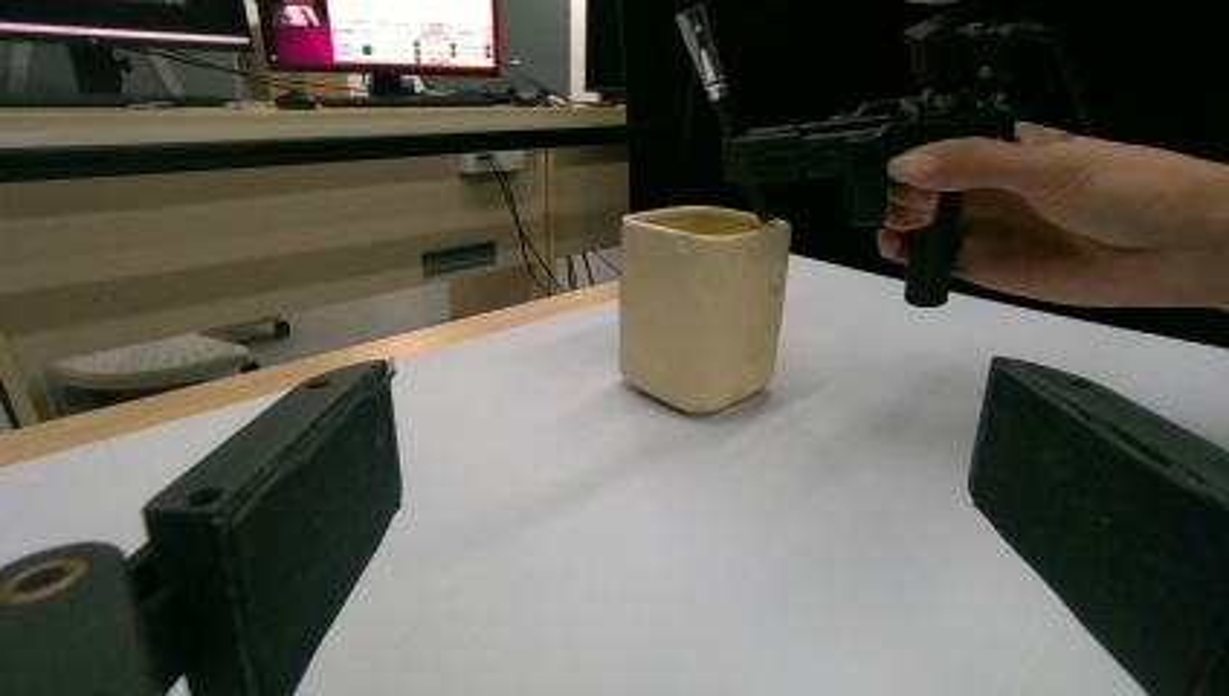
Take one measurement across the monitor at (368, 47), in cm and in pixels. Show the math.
Real span ≈ 58.1 cm
Endpoints: (265, 47), (497, 47)
Span in pixels = 497 - 265 = 232 px
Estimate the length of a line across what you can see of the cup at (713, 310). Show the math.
Real span ≈ 9.5 cm
Endpoints: (621, 310), (781, 310)
Span in pixels = 781 - 621 = 160 px
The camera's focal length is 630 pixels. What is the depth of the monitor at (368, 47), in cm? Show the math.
Distance = focal length * real span / span in pixels = 630 * 58.1 / 232 = 157.8 cm
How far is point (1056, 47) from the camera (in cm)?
29.3
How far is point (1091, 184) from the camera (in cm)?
28.4
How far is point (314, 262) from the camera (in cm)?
139.1
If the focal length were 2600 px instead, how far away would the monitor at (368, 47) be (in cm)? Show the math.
Distance = focal length * real span / span in pixels = 2600 * 58.1 / 232 = 651.1 cm
